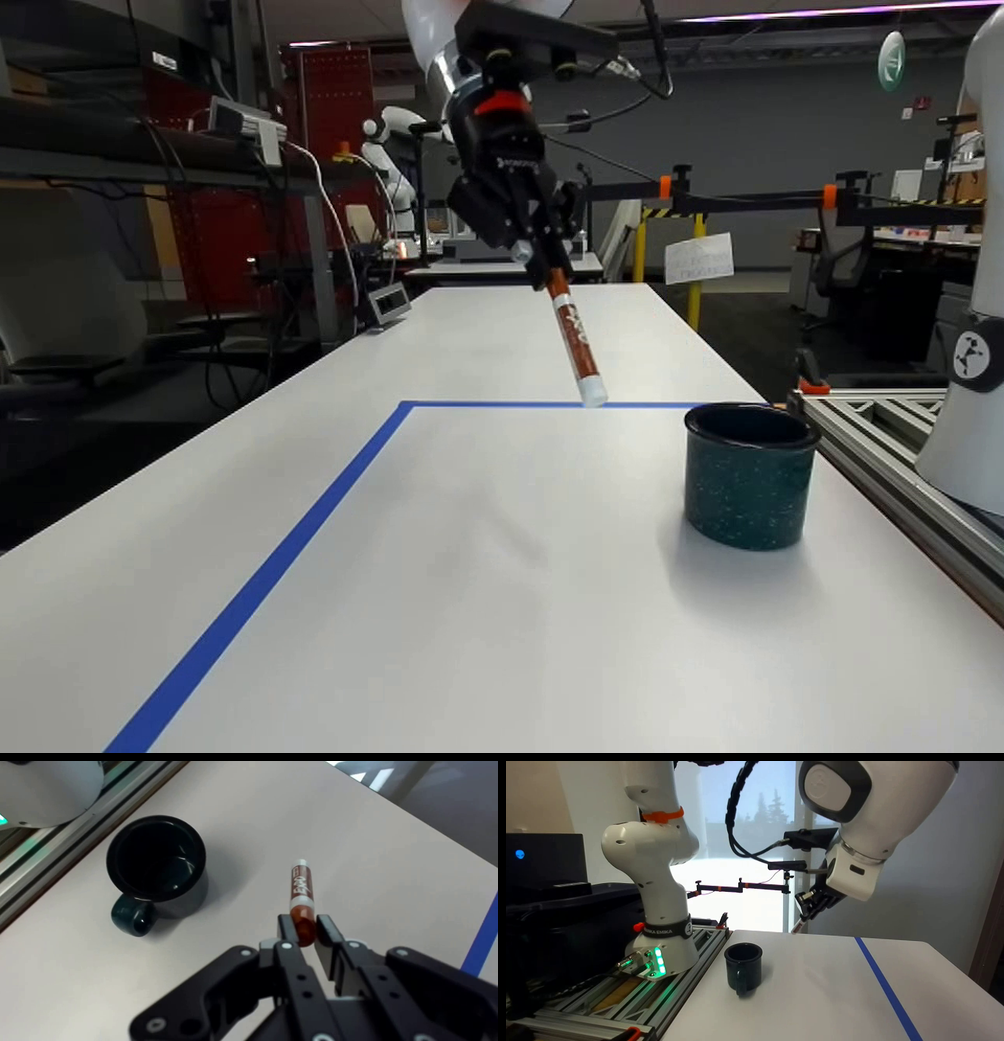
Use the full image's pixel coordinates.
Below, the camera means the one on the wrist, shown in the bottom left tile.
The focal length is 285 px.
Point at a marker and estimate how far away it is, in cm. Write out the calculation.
Location: (301, 885)
Edge pixels: (290, 903), (314, 902)
Apparent size = sqrt((314 - 290)^2 + (903 - 902)^2) = 24 px
Real size ≈ 1.5 cm
Distance = focal length * real size / apparent size = 285 * 1.5 / 24 = 17.8 cm
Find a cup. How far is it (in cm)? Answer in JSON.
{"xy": [186, 893], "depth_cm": 28.9}
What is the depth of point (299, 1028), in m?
0.072
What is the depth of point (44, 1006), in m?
0.335
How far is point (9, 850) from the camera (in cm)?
37.5
